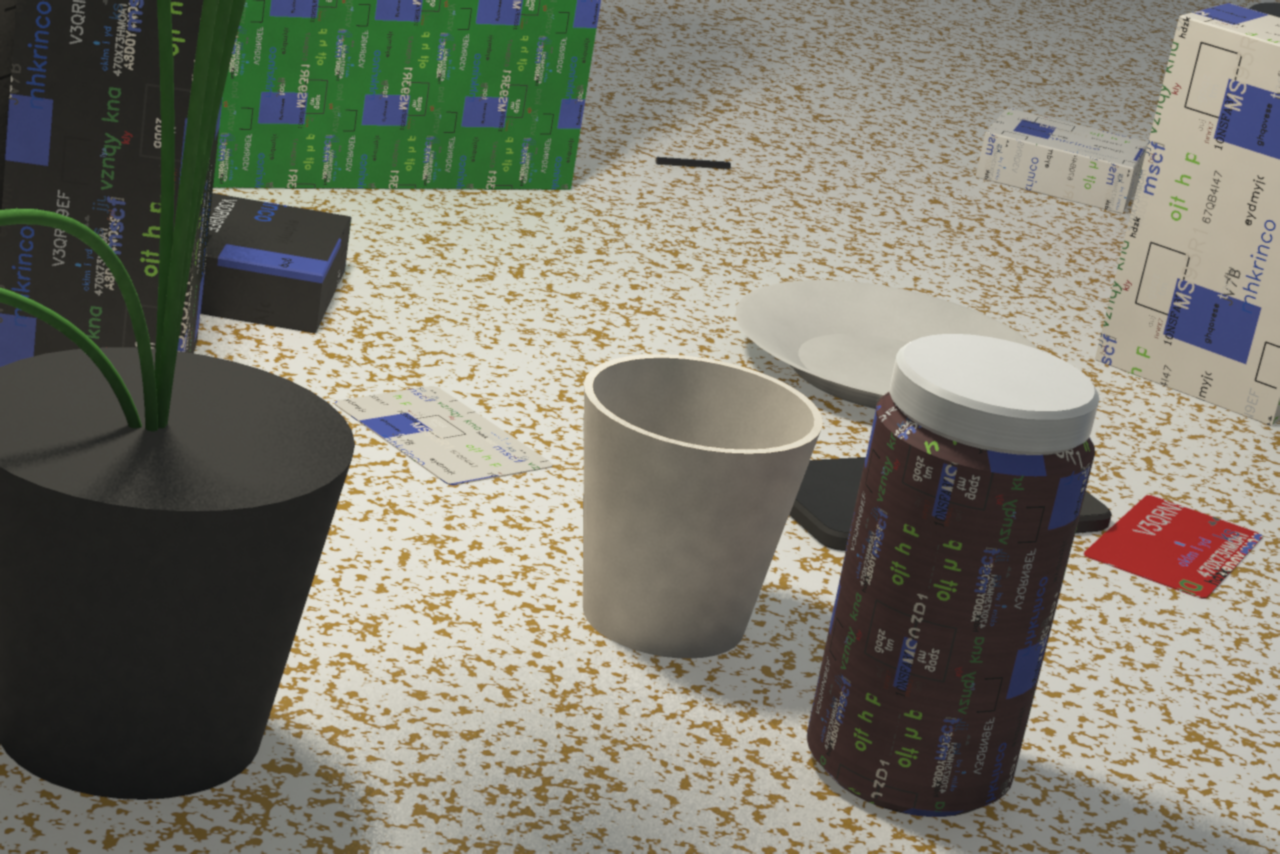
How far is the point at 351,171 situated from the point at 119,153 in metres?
0.34

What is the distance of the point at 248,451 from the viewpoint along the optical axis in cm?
78.1

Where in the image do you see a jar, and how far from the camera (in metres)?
[952,573], 0.820 metres

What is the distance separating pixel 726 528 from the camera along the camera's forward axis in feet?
2.98

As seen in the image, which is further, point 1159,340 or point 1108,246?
point 1108,246

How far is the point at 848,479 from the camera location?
1089 millimetres

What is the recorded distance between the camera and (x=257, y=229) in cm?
119.3

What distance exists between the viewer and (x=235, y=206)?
1216mm

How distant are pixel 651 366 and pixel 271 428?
0.660ft

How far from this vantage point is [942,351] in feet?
2.75

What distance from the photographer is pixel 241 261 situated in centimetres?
115.2

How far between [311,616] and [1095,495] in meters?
0.39

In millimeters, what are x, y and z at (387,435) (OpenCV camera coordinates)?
(-104, 4, 1072)

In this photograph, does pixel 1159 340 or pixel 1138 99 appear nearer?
pixel 1159 340

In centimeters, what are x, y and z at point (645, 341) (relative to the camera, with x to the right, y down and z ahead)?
(0.3, -4.0, 122.2)

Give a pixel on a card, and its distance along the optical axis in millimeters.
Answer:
(1174, 546), 1099 millimeters

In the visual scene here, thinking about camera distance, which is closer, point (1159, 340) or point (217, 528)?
point (217, 528)

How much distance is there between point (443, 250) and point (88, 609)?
560mm

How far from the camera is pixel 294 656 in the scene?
2.924 ft
